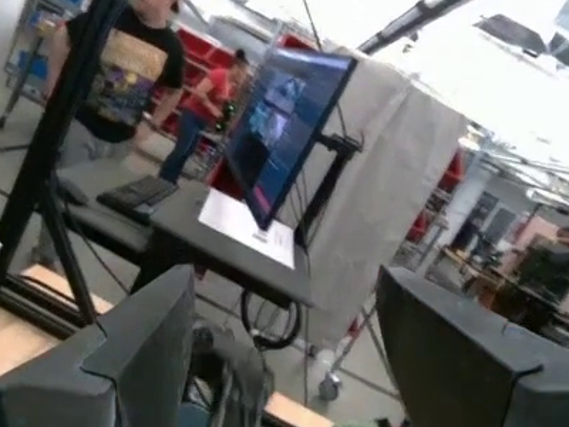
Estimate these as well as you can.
Input: Looking at this photo, would you say the spot at x=559, y=289 is nearer to the camera than the spot at x=150, y=195?
(a) Yes
(b) No
Output: (b)
Input: does the spot at x=558, y=412 sit further than 0.13 meters away from the lens
(a) Yes
(b) No
Output: (b)
Input: Between the spot at x=53, y=335 and the spot at x=323, y=113, which is at greater depth?
(a) the spot at x=53, y=335
(b) the spot at x=323, y=113
Output: (b)
Input: Between the spot at x=529, y=144 and the spot at x=330, y=140, which is further from where the shot was taken?
(a) the spot at x=330, y=140
(b) the spot at x=529, y=144
Output: (b)
Input: Distance, the spot at x=323, y=113 to the spot at x=559, y=289?
(a) 4.1 meters
(b) 2.8 meters
Output: (a)
